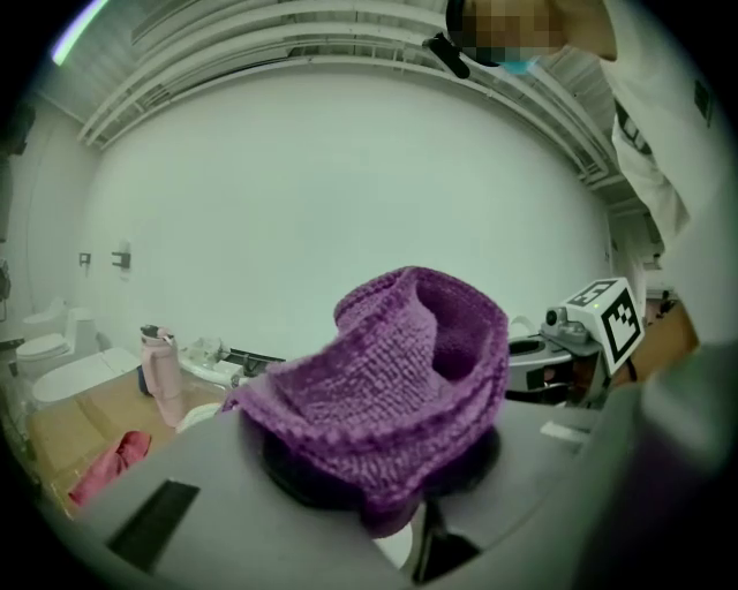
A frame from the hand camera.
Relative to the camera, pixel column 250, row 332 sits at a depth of 69.3 cm.
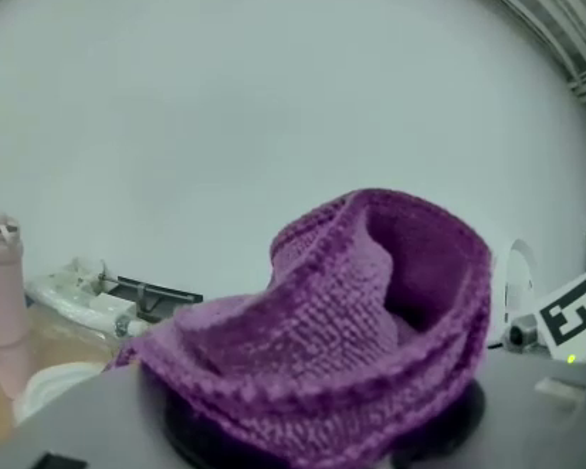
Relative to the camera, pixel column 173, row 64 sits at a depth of 54.8 cm.
